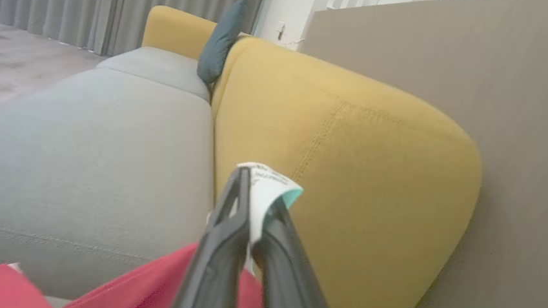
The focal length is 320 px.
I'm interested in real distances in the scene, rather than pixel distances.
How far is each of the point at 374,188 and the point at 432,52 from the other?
0.441m

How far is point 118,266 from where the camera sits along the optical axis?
0.450 metres

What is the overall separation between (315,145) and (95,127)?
22.38 inches

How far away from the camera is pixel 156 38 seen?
8.115ft

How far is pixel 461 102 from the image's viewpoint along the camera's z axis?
0.592 metres

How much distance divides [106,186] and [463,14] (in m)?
0.751

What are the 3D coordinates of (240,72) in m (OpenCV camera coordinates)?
(-0.119, -0.288, 1.117)

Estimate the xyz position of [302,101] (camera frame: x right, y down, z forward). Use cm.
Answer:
(4.0, -7.6, 46.5)

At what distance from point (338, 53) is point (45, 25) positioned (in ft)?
10.613

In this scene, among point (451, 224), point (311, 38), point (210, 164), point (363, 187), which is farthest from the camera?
point (311, 38)

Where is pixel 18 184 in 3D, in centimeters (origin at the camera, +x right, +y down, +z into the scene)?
(-40.0, 4.9, 46.2)

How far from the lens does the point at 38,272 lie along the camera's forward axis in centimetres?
41.4

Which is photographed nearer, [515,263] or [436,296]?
[515,263]

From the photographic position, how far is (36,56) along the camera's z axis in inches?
90.67

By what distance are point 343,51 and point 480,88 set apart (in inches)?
25.54

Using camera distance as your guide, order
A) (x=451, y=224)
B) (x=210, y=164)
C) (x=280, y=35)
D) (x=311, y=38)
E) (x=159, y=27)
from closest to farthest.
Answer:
1. (x=451, y=224)
2. (x=210, y=164)
3. (x=311, y=38)
4. (x=280, y=35)
5. (x=159, y=27)

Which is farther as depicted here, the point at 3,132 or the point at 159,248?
the point at 3,132

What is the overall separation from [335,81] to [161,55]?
72.54 inches

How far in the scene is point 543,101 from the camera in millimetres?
456

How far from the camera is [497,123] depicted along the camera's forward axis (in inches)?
20.26

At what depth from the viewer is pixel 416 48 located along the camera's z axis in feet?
2.467

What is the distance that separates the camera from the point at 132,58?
1.662 meters

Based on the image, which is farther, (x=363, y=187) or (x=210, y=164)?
(x=210, y=164)
